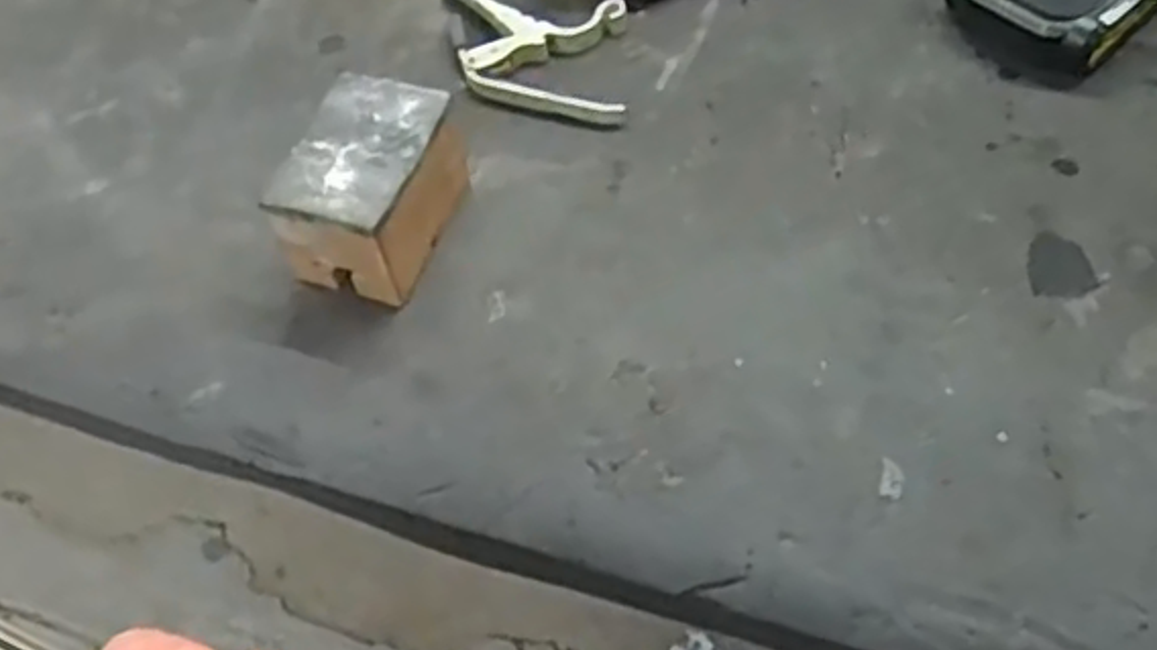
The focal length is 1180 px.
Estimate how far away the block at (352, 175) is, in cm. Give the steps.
Endpoints: (418, 85), (313, 284)
Physical size ~ 9.2 cm
Size in the image = sqrt((418 - 313)**2 + (284 - 85)**2) = 225 px
Distance from the camera = focal length * physical size / size in the image = 1180 * 9.2 / 225 = 48.2 cm
